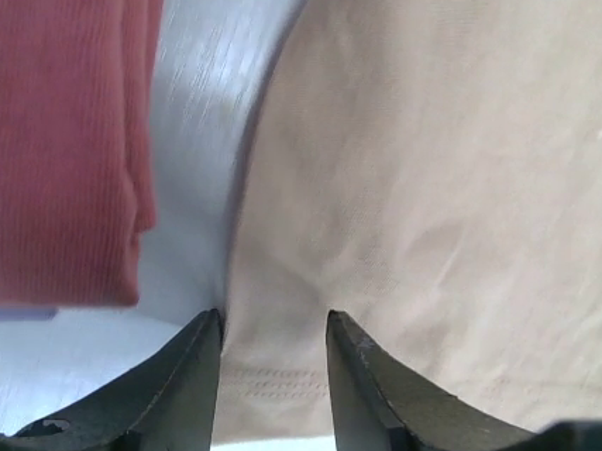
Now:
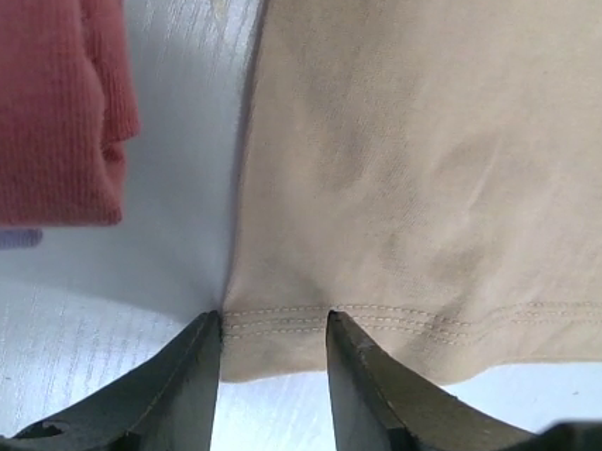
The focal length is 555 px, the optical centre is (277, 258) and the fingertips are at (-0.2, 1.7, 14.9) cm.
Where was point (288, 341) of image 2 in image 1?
[263, 406]
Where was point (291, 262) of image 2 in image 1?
[275, 332]
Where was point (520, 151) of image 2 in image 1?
[486, 238]
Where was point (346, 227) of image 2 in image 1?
[324, 298]
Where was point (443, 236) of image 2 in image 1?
[413, 310]
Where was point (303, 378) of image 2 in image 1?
[277, 445]
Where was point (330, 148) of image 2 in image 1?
[314, 226]
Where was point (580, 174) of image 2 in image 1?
[541, 261]
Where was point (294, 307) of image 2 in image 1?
[271, 371]
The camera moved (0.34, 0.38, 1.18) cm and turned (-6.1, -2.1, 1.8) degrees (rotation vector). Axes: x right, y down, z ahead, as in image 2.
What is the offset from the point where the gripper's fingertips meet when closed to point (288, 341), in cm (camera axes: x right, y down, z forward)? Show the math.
Match in image 1: (263, 406)
Lens distortion: small
Corrected for the turn = (263, 406) rotated by (6.1, 2.1, -1.8) degrees = (287, 344)
Disparity in y = 344 - 341 = 3 px, too small to triangulate
Estimated depth ≈ 15.2 cm
Right of the camera = (x - centre x) · depth / focal length = (288 - 277) · 15.2 / 555 = 0.3 cm
Down from the camera = (y - centre y) · depth / focal length = (341 - 258) · 15.2 / 555 = 2.3 cm
From the fingertips = (right, down, depth) - fingertips = (0.3, 2.3, 15.2) - (-0.2, 1.7, 14.9) = (0.5, 0.6, 0.3) cm
Would the fingertips close on that exact spot? yes
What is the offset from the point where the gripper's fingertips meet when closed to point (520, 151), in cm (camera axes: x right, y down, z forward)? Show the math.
Match in image 1: (486, 238)
Lens distortion: small, but there's too little parallax to triangulate reliably
Estimated depth ≈ 14.3 cm
Right of the camera = (x - centre x) · depth / focal length = (520 - 277) · 14.3 / 555 = 6.3 cm
Down from the camera = (y - centre y) · depth / focal length = (151 - 258) · 14.3 / 555 = -2.8 cm
From the fingertips = (right, down, depth) - fingertips = (6.3, -2.8, 14.3) - (-0.2, 1.7, 14.9) = (6.5, -4.5, -0.6) cm
Would the fingertips close on that exact spot? no
